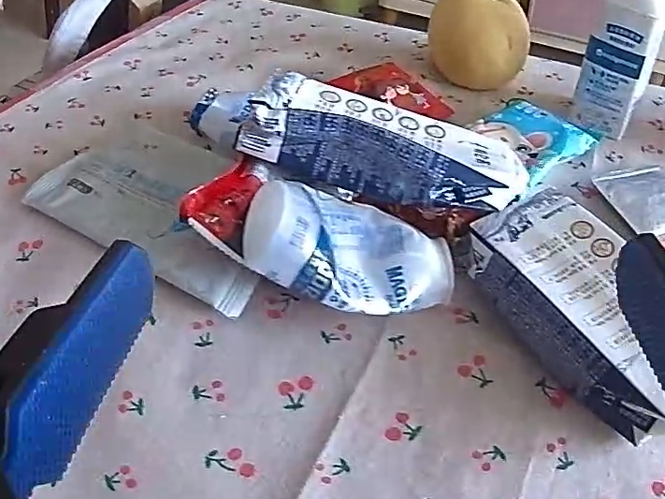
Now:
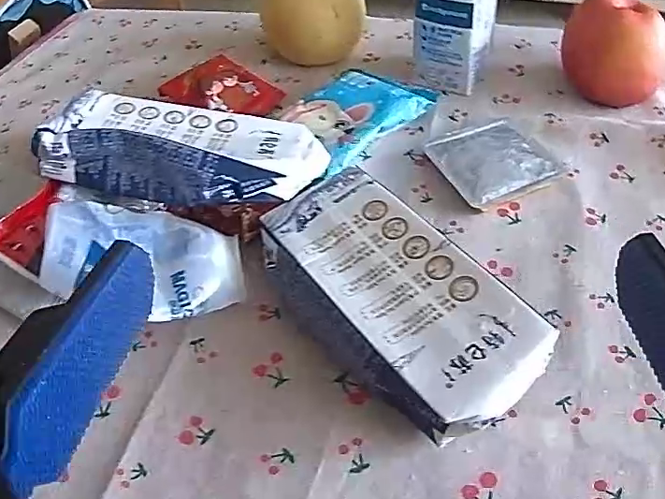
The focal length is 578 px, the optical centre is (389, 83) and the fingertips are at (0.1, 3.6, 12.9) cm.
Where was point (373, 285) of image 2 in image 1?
[589, 296]
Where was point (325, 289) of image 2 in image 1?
[548, 296]
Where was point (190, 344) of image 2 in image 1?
[389, 340]
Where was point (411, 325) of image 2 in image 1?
[626, 334]
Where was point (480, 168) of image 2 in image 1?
[645, 207]
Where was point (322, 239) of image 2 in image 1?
[536, 250]
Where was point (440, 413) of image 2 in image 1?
[660, 412]
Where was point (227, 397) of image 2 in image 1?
[433, 395]
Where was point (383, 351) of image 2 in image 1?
[608, 354]
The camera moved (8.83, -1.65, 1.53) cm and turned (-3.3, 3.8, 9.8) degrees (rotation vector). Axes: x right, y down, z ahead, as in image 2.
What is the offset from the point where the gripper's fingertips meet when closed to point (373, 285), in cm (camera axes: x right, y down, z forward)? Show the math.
Match in image 1: (589, 296)
Lens distortion: too large to triangulate
Depth by eye ≈ 21.3 cm
Right of the camera ≈ -0.6 cm
Down from the camera ≈ 7.7 cm
Offset = (right, down, depth) − fingertips = (-0.6, 7.7, 21.3) − (0.1, 3.6, 12.9) = (-0.7, 4.1, 8.4) cm
Would the fingertips close on that exact spot? no
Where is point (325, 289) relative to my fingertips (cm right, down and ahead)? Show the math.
Match in image 1: (548, 296)
Lens distortion: too large to triangulate
Depth by eye ≈ 21.3 cm
Right of the camera ≈ -2.5 cm
Down from the camera ≈ 8.0 cm
Offset = (right, down, depth) − fingertips = (-2.5, 8.0, 21.3) − (0.1, 3.6, 12.9) = (-2.6, 4.4, 8.4) cm
Would the fingertips close on that exact spot? no
